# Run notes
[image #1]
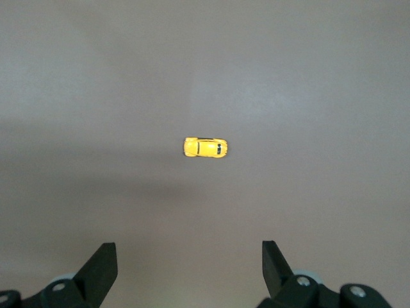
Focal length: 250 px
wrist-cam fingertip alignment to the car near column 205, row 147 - 1.2cm right, 2.7cm up
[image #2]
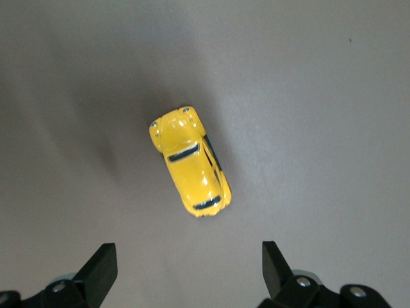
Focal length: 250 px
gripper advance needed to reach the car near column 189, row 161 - 4.0cm
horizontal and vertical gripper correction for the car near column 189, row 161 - 0.2cm left, 5.0cm up
